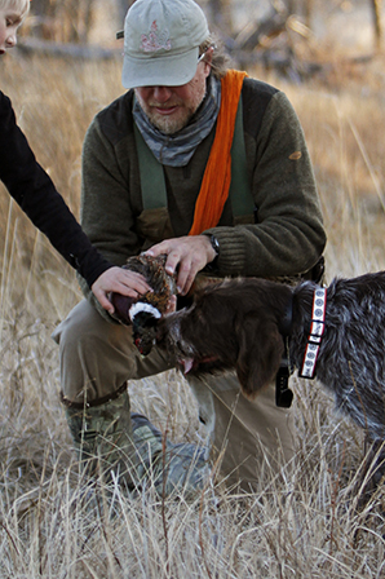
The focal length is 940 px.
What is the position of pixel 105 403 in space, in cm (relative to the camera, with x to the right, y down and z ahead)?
(-35, 45, 375)

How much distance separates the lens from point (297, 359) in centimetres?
342

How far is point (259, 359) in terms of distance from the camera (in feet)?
10.6

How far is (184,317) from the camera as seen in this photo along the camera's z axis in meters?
3.30

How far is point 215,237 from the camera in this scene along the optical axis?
3469 mm

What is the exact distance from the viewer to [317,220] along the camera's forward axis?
142 inches

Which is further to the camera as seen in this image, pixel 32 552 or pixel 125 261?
pixel 125 261

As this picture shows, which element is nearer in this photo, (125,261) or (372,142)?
(125,261)

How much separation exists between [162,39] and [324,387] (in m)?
1.40

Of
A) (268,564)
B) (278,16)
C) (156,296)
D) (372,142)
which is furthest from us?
(278,16)

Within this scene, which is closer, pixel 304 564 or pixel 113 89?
pixel 304 564

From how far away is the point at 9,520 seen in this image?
323 centimetres

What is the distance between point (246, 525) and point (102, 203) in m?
1.35

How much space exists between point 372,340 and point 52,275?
2.61 metres

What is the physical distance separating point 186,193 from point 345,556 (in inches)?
59.3

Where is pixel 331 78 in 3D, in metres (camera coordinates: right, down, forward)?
(1.98, -3.01, 13.38)

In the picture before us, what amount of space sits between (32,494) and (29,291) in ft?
6.88

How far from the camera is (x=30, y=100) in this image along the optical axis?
21.8 feet

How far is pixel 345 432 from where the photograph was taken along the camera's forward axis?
380 cm

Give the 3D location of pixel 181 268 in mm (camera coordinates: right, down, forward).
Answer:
(-40, -77, 3352)

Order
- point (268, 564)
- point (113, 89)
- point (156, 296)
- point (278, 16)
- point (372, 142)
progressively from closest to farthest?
1. point (268, 564)
2. point (156, 296)
3. point (113, 89)
4. point (372, 142)
5. point (278, 16)

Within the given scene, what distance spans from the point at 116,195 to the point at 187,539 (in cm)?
145

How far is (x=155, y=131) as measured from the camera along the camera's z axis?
361 cm
